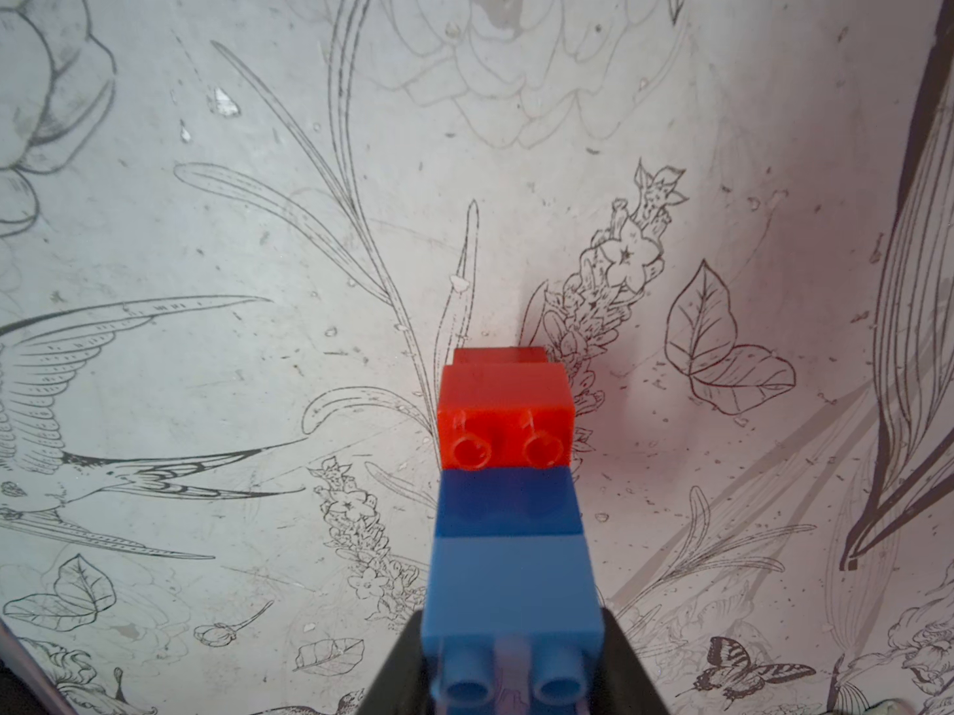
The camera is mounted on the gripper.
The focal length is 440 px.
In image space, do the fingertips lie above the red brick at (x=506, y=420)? No.
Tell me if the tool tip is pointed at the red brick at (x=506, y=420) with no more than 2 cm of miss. No.
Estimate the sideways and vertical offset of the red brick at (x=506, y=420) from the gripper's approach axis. Left by 0.2 cm and up by 3.5 cm.
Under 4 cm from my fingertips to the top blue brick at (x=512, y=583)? Yes.
